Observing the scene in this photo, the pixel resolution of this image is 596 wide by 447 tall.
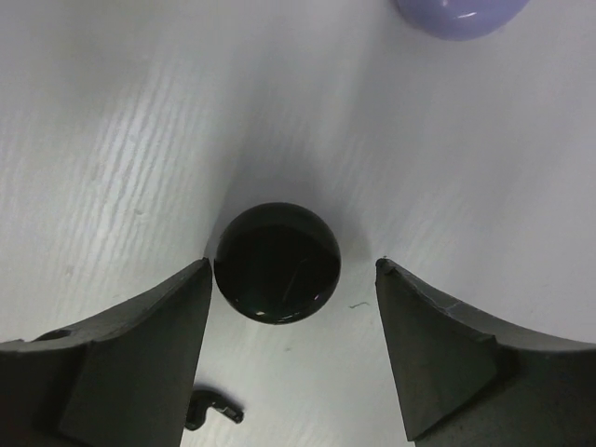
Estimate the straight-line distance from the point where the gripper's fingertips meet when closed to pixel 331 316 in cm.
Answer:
3.4

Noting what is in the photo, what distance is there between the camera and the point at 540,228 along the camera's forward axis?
0.531ft

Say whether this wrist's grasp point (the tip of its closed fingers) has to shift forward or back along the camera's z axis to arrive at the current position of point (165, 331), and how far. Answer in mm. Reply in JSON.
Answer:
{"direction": "back", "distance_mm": 54}

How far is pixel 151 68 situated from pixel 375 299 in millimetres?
130

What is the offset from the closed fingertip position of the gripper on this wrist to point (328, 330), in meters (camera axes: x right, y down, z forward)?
(0.016, 0.032, 0.019)

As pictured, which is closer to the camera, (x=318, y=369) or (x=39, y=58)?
(x=39, y=58)

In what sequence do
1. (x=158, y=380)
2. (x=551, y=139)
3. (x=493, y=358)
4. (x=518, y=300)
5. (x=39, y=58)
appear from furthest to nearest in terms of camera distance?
(x=518, y=300) → (x=551, y=139) → (x=39, y=58) → (x=158, y=380) → (x=493, y=358)

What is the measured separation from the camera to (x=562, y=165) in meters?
0.153

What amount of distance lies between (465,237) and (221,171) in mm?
108

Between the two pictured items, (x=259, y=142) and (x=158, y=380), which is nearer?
(x=158, y=380)

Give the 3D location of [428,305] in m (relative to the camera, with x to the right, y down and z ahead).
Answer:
(0.034, 0.021, 0.094)

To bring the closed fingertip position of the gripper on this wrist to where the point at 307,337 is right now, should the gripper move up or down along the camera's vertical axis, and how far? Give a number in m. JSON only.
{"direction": "down", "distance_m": 0.035}

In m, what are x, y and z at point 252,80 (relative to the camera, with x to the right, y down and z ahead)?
(-0.016, -0.052, 0.130)

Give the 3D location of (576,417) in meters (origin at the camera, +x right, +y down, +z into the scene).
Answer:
(0.038, 0.026, 0.048)

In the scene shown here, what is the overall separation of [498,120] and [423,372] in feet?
0.346

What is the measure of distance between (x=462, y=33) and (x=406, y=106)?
0.097ft

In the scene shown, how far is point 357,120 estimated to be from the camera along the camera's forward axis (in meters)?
0.138

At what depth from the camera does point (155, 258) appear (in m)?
0.148

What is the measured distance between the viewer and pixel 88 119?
12.9 cm

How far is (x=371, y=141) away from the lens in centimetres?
14.2

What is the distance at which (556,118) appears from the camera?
5.75 inches

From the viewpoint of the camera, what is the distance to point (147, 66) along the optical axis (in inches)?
4.93

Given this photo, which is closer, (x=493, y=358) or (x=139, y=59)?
(x=493, y=358)

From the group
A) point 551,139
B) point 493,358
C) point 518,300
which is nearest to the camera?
point 493,358

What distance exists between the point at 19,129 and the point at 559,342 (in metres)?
0.169

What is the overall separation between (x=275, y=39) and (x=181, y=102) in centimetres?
4.0

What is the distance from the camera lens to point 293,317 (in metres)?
0.139
